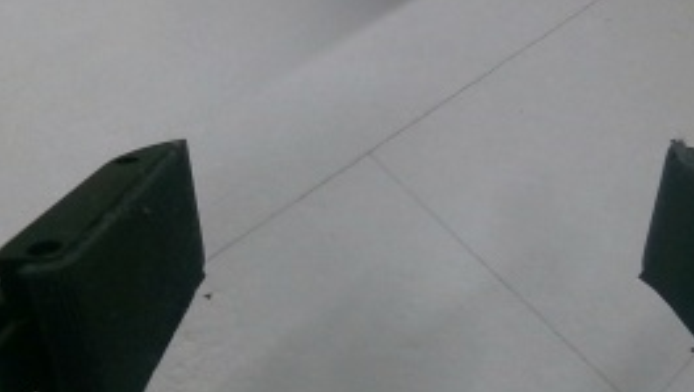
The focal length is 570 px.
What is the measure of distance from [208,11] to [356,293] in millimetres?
114

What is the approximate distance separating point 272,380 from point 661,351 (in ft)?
0.289

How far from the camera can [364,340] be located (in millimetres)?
129

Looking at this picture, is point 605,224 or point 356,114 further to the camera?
point 356,114

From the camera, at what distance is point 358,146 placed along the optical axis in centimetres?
16.1

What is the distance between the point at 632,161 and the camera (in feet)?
0.498

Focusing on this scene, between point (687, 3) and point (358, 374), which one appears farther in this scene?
point (687, 3)

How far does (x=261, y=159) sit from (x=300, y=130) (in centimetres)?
1.4

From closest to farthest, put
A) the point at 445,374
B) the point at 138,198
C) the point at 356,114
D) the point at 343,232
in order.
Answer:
the point at 138,198, the point at 445,374, the point at 343,232, the point at 356,114

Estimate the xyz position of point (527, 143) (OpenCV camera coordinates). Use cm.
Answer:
(5.1, -1.5, 15.8)

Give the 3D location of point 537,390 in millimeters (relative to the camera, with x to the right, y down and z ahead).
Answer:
(42, 43, 120)

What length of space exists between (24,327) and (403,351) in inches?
3.13

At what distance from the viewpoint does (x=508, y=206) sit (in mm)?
147

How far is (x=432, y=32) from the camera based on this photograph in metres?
0.184

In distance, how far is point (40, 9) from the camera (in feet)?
0.659

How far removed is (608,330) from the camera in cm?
12.7

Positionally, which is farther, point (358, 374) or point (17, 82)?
point (17, 82)

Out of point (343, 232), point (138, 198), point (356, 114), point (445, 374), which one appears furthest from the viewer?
point (356, 114)

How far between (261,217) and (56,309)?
0.083 m

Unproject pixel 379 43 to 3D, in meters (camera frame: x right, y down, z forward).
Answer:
(0.011, -0.048, 0.183)

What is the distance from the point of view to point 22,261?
0.068 m

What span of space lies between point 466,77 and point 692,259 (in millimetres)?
101

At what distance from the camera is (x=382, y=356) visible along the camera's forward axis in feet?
0.417
